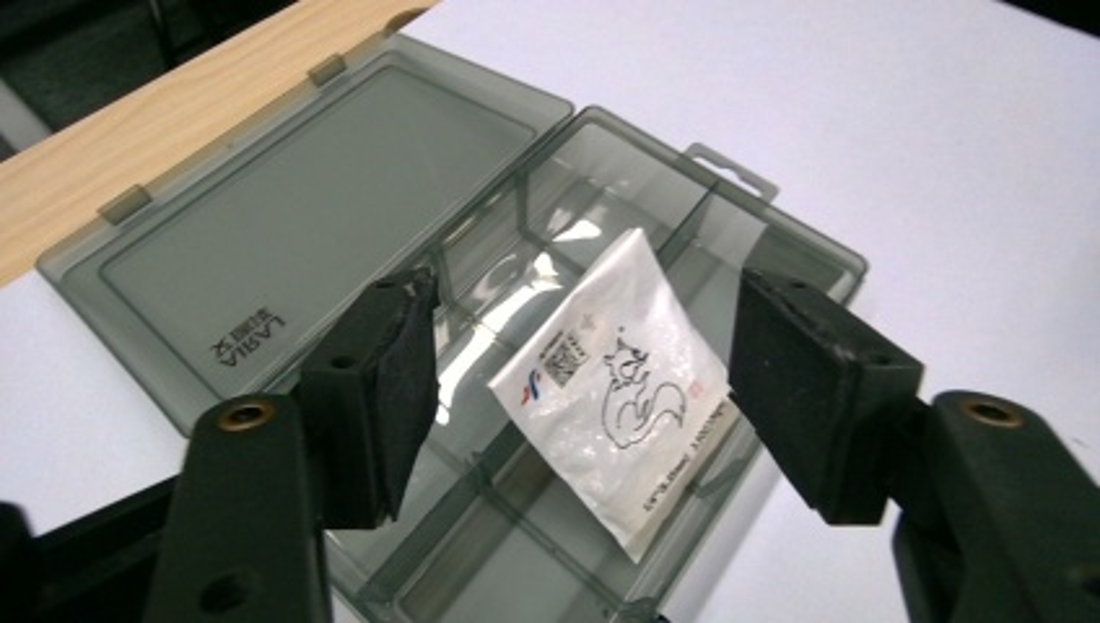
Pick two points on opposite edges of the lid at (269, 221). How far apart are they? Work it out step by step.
Real span ≈ 19.9 cm
Opposite edges: (117, 356), (455, 58)
Apparent span = √((455 - 117)² + (356 - 58)²) = 451 px
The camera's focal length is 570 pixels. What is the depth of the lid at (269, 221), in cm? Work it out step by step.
Distance from the camera = focal length · real span / apparent span = 570 · 19.9 / 451 = 25.2 cm
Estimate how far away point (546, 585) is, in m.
0.185
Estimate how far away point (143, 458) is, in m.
0.201
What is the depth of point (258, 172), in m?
0.256
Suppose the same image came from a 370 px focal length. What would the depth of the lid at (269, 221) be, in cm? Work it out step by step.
Distance from the camera = focal length · real span / apparent span = 370 · 19.9 / 451 = 16.3 cm
